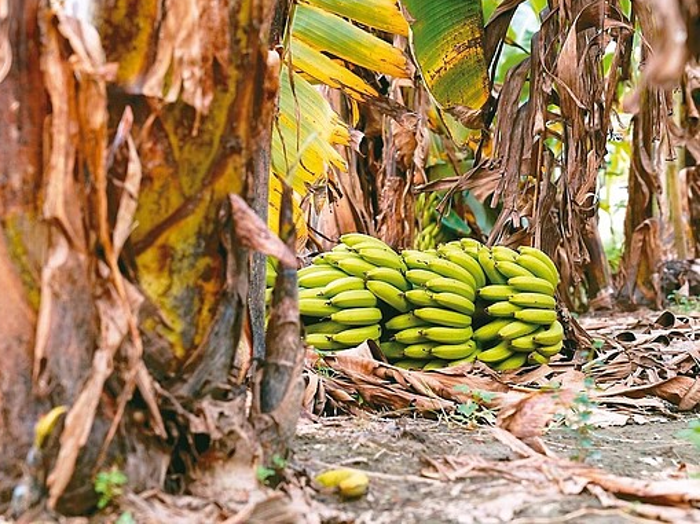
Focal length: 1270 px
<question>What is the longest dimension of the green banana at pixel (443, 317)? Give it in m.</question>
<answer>0.17</answer>
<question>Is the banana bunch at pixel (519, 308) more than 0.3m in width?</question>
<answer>no</answer>
